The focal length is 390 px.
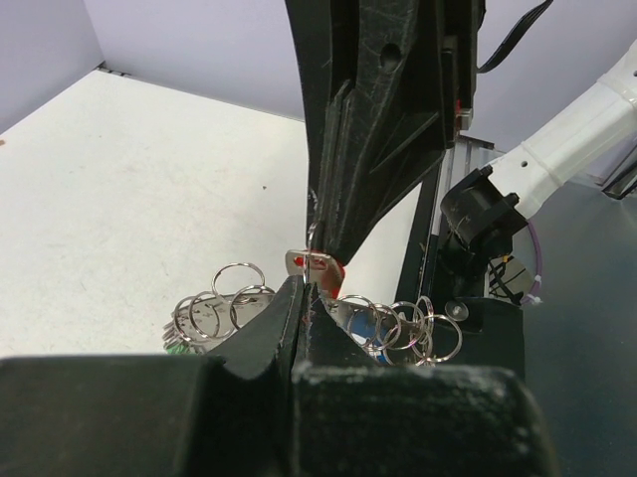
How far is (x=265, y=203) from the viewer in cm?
59.7

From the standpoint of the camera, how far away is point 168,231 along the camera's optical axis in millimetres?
550

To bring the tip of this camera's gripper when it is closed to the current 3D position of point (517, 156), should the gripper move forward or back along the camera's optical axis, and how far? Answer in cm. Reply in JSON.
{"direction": "forward", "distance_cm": 26.4}

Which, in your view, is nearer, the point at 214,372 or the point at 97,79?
the point at 214,372

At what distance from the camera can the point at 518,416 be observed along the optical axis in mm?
31

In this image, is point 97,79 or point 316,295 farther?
point 97,79

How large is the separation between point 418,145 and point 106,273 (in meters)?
0.46

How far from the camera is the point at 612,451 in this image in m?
0.41

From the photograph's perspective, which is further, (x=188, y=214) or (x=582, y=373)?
(x=188, y=214)

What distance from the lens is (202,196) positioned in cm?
59.6

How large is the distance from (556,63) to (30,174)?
0.83m

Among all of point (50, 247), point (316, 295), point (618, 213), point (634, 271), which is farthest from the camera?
point (618, 213)

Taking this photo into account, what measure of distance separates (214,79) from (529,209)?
0.65 metres

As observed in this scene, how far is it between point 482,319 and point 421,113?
393 millimetres

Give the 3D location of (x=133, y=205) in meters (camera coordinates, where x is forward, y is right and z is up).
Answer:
(0.575, -0.269, 0.056)

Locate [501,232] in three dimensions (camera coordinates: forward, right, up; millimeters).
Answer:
(434, 206, 12)

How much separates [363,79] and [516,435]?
0.439 ft

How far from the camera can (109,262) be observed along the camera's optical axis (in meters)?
0.51

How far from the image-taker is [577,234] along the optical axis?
23.76 inches

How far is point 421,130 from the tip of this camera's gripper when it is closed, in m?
0.09

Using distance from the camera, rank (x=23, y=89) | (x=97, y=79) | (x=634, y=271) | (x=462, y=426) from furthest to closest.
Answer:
(x=97, y=79), (x=23, y=89), (x=634, y=271), (x=462, y=426)

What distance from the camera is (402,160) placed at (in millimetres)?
175

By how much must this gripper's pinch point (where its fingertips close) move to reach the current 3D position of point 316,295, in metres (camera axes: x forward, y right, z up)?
(-0.025, 0.005, 0.000)

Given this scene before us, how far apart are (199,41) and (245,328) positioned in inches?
31.13

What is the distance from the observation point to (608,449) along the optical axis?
1.347 feet

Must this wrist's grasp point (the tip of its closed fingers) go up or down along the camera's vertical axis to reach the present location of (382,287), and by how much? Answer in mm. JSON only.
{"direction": "down", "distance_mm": 42}

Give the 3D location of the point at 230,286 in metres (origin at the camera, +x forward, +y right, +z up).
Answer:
(0.501, -0.110, -0.056)
